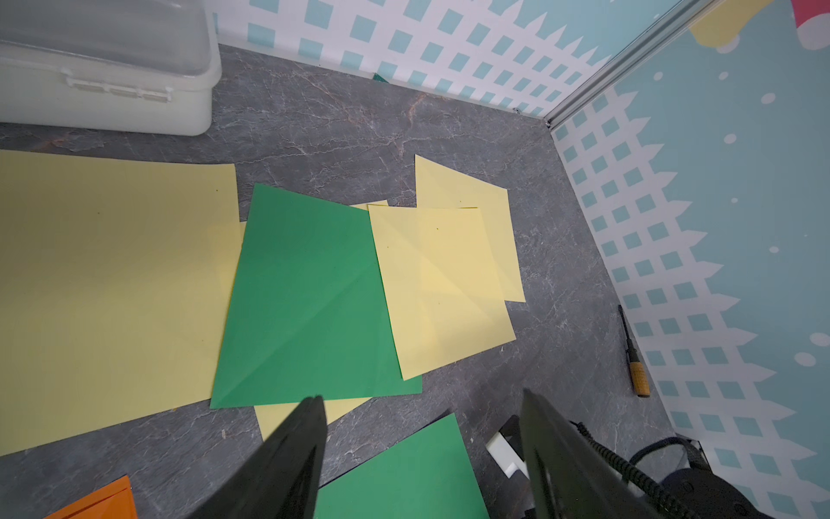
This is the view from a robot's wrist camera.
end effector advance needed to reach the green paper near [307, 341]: 143 mm
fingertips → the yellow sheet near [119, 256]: 264 mm
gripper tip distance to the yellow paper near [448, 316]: 270 mm
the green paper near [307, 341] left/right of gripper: left
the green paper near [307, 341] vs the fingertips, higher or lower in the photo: higher
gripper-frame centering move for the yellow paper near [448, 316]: 36 mm to the right, then 142 mm down
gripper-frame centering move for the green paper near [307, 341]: 104 mm to the left, then 103 mm down
